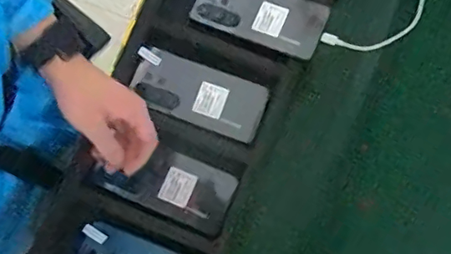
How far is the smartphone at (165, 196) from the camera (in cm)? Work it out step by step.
Opposite edges: (92, 168), (222, 226)
Physical size across the view ≈ 17.5 cm
Size in pixels = √((222 − 92)² + (226 − 168)²) = 142 px
Focal length ≈ 510 px
Distance = focal length × physical size ÷ size in pixels = 510 × 17.5 ÷ 142 = 62.9 cm
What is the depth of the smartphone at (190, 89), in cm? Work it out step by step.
Opposite edges: (135, 71), (262, 117)
Physical size across the view ≈ 17.1 cm
Size in pixels = √((262 − 135)² + (117 − 71)²) = 135 px
Distance = focal length × physical size ÷ size in pixels = 510 × 17.1 ÷ 135 = 64.6 cm
